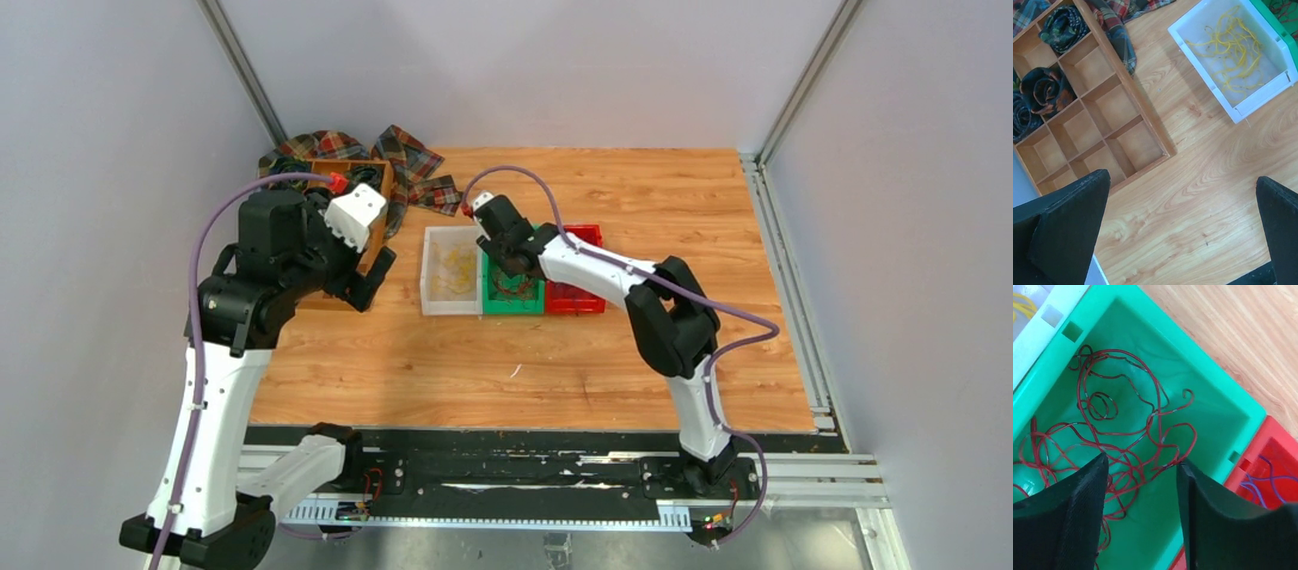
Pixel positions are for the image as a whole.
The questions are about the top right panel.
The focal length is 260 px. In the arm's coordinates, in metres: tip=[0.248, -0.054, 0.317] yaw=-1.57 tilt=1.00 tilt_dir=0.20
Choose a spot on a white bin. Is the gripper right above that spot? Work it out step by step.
White bin: at (1259, 100)
Where the gripper would land: (1234, 172)
Gap right in the picture ≈ 0.043 m
Gap up in the picture ≈ 0.112 m
Picture right, in the arm's axes = (cos(yaw), sin(yaw)) = (cos(-1.57), sin(-1.57)) = (0.001, -1.000)
Picture up, in the arm's axes = (-sin(yaw), cos(yaw)) = (1.000, 0.001)
Move = gap right × picture right + gap up × picture up = 0.043 × (0.001, -1.000) + 0.112 × (1.000, 0.001) = (0.112, -0.043) m
Target = tip + move = (0.248, -0.054) + (0.112, -0.043) = (0.360, -0.097) m
Distance to move = √(0.112² + (-0.043)²) = 0.120 m
Lined up (within 0.02 m)? 0.120 ≥ 0.02, so no
